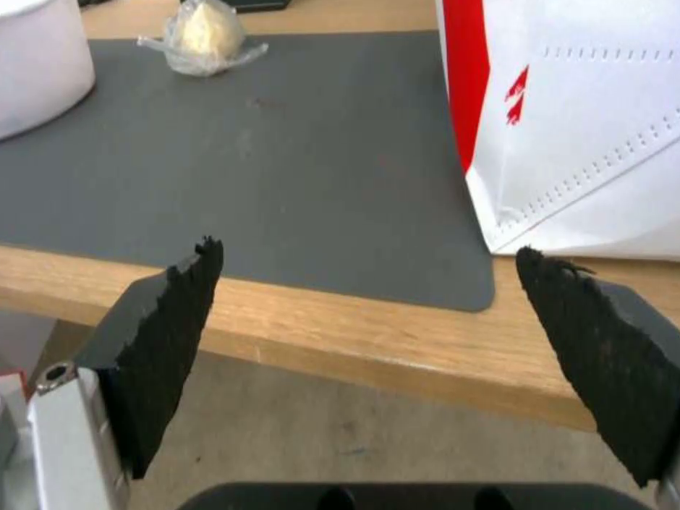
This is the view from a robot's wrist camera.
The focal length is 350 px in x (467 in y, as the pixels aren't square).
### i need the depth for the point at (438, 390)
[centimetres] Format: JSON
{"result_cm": 20.4}

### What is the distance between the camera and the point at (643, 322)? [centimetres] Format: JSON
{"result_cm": 7.9}

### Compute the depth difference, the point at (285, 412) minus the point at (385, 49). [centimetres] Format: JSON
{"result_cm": 62.3}

